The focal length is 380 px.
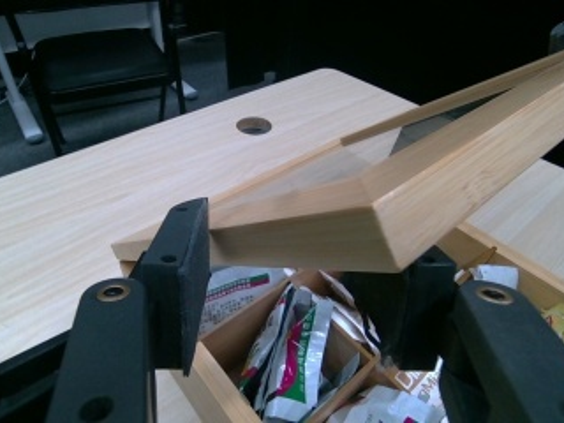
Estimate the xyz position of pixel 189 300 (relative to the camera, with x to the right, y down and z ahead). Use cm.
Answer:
(-1.9, 1.8, 7.7)

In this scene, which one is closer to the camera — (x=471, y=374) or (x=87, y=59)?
(x=471, y=374)

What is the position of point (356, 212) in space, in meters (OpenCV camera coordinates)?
(0.013, 0.000, 0.070)

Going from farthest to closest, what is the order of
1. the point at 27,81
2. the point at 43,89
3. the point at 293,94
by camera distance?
the point at 27,81 → the point at 43,89 → the point at 293,94

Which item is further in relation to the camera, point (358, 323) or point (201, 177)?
point (201, 177)

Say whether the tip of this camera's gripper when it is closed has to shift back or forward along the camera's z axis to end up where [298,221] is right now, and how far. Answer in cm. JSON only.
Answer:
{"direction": "back", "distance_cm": 3.2}

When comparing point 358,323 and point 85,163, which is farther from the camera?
point 85,163

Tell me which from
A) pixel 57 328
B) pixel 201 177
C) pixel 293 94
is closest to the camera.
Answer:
pixel 57 328

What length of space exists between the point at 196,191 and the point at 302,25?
1401mm

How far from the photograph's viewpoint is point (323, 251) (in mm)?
82

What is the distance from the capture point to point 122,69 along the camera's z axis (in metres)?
1.133

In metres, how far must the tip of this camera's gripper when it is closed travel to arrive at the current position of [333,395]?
0.124

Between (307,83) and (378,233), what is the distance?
2.047ft

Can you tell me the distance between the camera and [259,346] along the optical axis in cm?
21.8

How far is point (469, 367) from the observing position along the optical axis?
2.68 inches

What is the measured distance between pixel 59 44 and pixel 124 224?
3.968ft

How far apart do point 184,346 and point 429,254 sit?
0.172 feet

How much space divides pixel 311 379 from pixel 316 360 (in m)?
0.011

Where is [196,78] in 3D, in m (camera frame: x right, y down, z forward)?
(-0.472, -0.733, 2.070)

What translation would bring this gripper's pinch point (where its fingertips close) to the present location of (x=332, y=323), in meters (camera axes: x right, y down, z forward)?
(0.029, 0.058, 0.113)

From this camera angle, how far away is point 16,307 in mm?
293

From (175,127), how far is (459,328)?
50.1 cm

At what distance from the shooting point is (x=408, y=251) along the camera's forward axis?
7.2 centimetres

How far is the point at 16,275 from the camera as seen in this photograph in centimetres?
31.5

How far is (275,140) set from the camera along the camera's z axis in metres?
0.513

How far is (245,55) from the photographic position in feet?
5.491

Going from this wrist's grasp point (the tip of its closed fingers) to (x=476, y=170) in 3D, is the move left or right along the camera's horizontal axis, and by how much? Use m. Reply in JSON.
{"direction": "right", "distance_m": 0.042}
